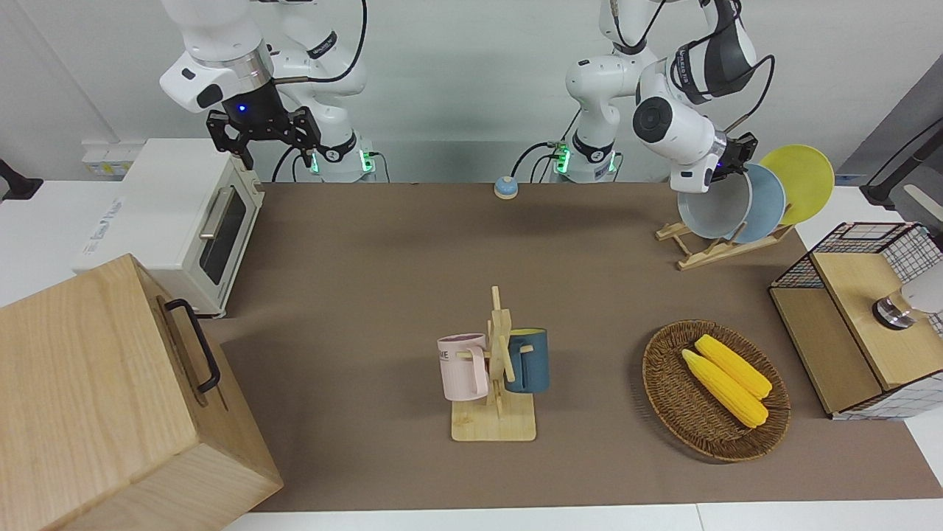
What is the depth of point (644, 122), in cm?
74.7
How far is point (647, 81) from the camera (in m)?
0.779
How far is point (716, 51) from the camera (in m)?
0.693
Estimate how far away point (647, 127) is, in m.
0.745
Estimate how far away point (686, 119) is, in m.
0.727
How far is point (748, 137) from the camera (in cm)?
86.7
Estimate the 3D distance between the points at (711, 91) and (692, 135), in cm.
7.2
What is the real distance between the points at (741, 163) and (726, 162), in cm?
9.2
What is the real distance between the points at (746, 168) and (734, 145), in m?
0.119
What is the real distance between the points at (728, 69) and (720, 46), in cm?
3.7
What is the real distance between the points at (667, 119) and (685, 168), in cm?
15.1
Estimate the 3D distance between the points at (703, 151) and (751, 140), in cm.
15.7
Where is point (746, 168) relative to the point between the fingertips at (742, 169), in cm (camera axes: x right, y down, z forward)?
-0.4, 0.3, -1.9
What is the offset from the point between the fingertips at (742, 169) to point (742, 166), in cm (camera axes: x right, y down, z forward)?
-1.7, 0.0, -2.8
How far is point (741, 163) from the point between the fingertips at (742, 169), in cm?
5.4
